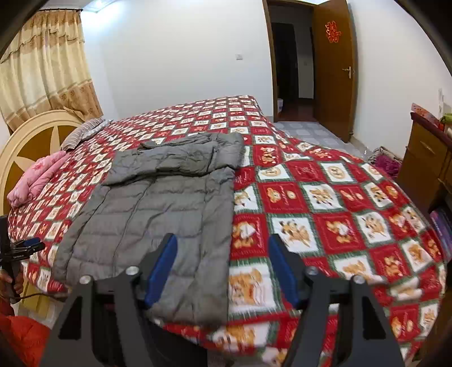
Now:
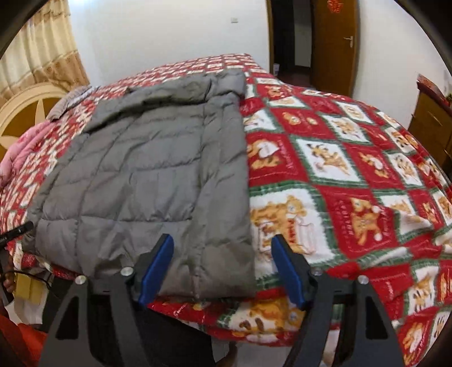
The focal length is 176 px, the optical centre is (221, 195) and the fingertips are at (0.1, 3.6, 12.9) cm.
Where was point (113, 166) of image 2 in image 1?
[138, 231]
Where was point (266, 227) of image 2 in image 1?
[236, 287]
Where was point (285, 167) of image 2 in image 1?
[256, 246]
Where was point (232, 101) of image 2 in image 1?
[228, 176]
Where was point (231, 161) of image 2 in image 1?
[220, 244]
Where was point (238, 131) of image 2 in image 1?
[228, 215]
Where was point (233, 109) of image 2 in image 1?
[228, 187]
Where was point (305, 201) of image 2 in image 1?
[263, 272]
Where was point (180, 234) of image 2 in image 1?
[187, 286]
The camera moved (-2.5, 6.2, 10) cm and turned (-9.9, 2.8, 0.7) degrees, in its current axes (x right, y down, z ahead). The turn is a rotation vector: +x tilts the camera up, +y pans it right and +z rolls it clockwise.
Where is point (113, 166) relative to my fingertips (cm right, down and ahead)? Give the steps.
Match in image 1: (138, 231)
Lens distortion: too large to triangulate
Depth ≈ 22.4 cm
Right of the camera ≈ -15.9 cm
Down from the camera ≈ -4.3 cm
From the fingertips = (right, down, depth) - fingertips = (-15.9, -4.3, 22.4) - (0.1, 3.6, 12.9) = (-16.0, -7.9, 9.5) cm
Between the fingers? no
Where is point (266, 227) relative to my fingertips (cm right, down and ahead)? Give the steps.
Match in image 1: (236, 287)
Lens distortion: large, but it has little effect on this depth
Without the rotation = (236, 287) rotated by (9.9, -2.8, -0.7) degrees = (227, 251)
Parallax in x = 227 - 266 = -39 px
Pixels from centre = 227 - 221 = 6 px
Depth = (focal length * move right - pixels from centre * move ahead) / parallax = (176 * (-2.5) - 6 * 10) / (-39) = (-440 - 60) / (-39) = -500 / (-39) = 12.8 cm
Right of the camera = (x - centre x) * depth / focal length = (266 - 221) * 12.8 / 176 = 3.3 cm
Down from the camera = (y - centre y) * depth / focal length = (227 - 195) * 12.8 / 176 = 2.3 cm
From the fingertips = (right, down, depth) - fingertips = (3.3, 2.3, 12.8) - (0.1, 3.6, 12.9) = (3.2, -1.3, -0.1) cm
Between the fingers? maybe
